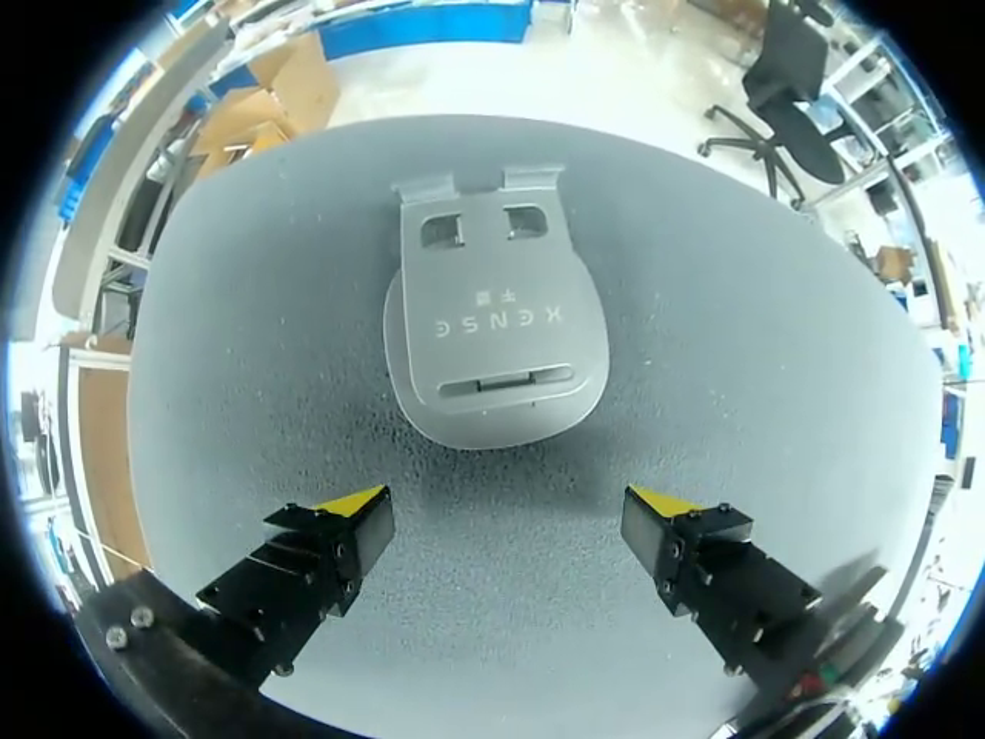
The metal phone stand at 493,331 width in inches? 3.4 in.
